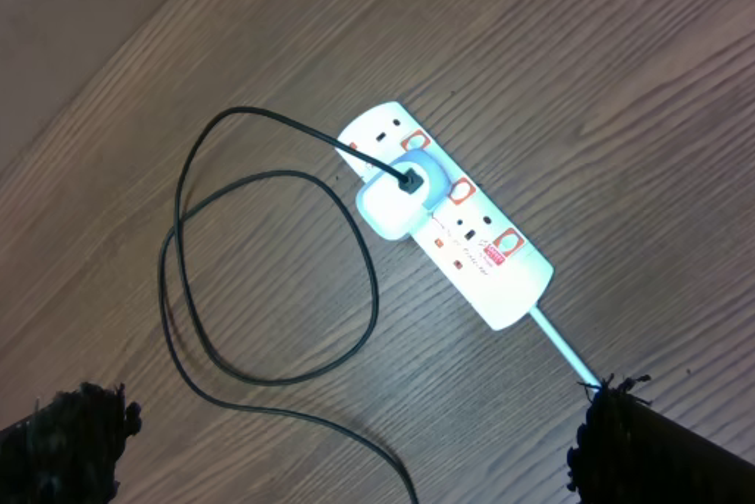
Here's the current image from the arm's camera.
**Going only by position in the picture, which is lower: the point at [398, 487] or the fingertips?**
The point at [398, 487] is lower in the picture.

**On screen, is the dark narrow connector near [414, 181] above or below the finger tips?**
The dark narrow connector near [414, 181] appears above the finger tips in the photo.

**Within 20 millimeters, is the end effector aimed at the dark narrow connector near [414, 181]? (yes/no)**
no

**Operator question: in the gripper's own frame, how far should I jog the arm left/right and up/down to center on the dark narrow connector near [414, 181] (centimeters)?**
The gripper should go 3.9 centimeters right and 3.4 centimeters down.

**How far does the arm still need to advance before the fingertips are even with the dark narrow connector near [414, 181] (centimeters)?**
Around 25.5 centimeters to go.

